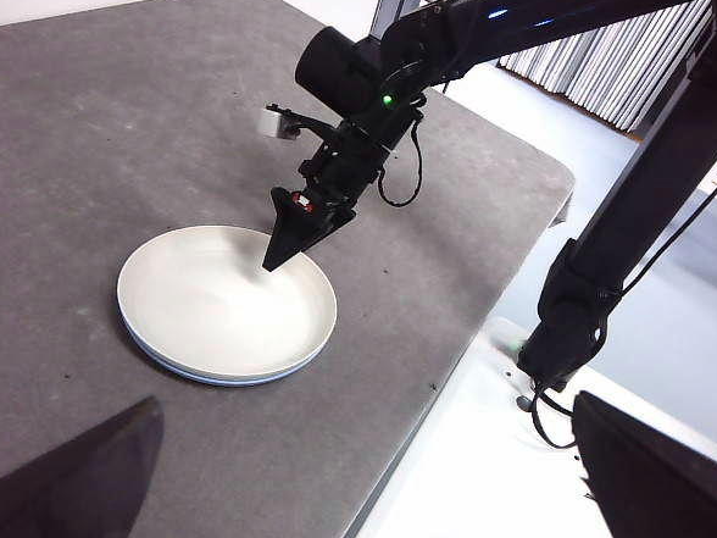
Compare the spot at pixel (334, 348) with the spot at pixel (526, 537): which one is closer to the camera? Answer in JSON. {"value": "spot at pixel (526, 537)"}
Compare the spot at pixel (555, 208) with the spot at pixel (662, 499): which one is closer to the camera? Answer in JSON. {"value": "spot at pixel (662, 499)"}
Compare the spot at pixel (23, 353) with the spot at pixel (578, 436): which one is closer to the camera? Answer in JSON. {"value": "spot at pixel (578, 436)"}
What depth does the camera see the spot at pixel (332, 350) at, in cm? Answer in JSON. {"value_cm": 55.8}
Judging from the image, how far is the spot at pixel (578, 436) from the spot at pixel (332, 350), in cm? Answer in JSON. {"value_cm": 44.8}
Give an estimate of the distance between the spot at pixel (662, 499) and the spot at pixel (334, 348). (Unit: cm) Answer in JSON. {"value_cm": 48.0}
